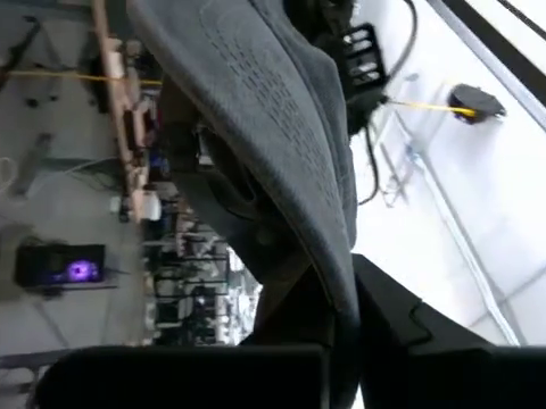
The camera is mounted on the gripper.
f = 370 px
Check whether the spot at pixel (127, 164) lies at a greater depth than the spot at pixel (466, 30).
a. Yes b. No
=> a
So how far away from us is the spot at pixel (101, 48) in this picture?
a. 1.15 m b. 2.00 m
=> b
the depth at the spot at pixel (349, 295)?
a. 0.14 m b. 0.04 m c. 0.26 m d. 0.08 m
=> d
